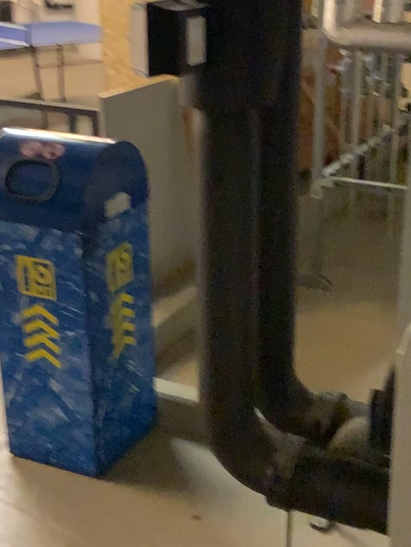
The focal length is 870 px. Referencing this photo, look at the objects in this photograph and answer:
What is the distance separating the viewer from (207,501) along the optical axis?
2727 millimetres

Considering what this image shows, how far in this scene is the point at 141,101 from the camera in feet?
13.8

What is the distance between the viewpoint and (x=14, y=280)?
274cm

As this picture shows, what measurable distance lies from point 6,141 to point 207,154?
934mm

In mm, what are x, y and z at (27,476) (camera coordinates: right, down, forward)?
(-574, 657, 2869)

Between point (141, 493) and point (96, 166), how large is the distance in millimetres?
1039

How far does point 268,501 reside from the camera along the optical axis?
224cm

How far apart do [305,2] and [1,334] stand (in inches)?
73.2

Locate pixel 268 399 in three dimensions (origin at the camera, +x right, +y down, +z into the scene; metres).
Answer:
(0.18, 0.36, 2.48)

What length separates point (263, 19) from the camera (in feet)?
6.49

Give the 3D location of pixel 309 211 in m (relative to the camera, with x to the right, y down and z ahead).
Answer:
(0.55, -0.33, 4.57)

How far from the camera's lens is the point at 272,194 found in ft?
7.61

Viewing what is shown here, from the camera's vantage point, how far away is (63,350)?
8.99ft

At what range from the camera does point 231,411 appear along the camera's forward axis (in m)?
2.30

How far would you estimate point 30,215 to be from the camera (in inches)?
103
